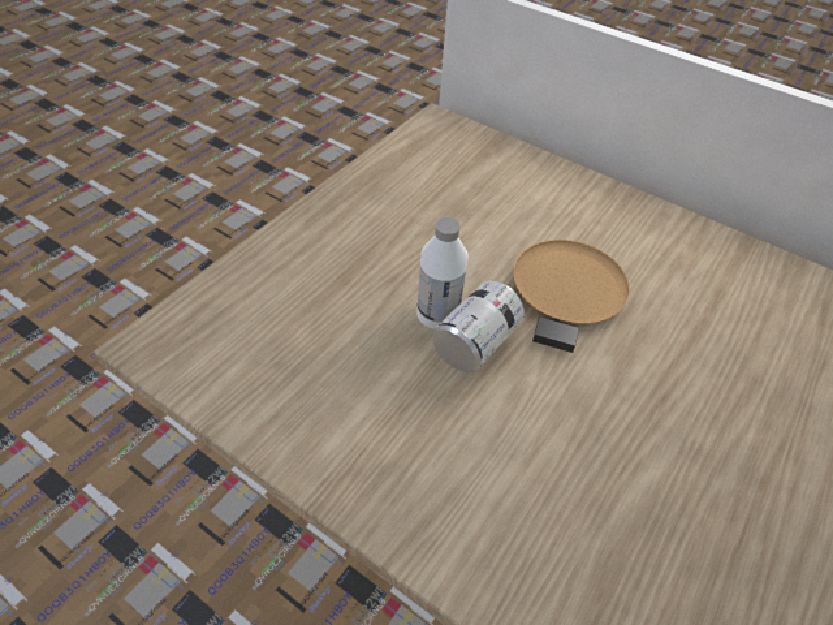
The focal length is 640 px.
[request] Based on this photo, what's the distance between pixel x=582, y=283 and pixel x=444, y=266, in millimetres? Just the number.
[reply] 259
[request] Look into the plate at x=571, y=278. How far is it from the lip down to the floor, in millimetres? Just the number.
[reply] 11
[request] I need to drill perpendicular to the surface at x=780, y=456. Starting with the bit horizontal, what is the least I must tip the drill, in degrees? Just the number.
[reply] 90
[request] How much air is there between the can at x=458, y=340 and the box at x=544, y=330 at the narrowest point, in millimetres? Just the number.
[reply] 23
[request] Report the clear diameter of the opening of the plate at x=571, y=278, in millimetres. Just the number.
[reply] 165
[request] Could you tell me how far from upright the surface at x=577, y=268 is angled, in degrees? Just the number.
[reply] 90
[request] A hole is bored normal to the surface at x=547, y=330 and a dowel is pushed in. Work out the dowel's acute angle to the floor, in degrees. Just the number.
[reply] 89
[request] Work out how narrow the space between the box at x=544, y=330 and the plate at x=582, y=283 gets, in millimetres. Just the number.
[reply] 6
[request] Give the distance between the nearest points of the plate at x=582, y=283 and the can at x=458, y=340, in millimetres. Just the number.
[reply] 41
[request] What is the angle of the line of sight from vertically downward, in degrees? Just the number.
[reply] 41
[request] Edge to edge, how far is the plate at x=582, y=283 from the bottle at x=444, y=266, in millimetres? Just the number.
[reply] 90
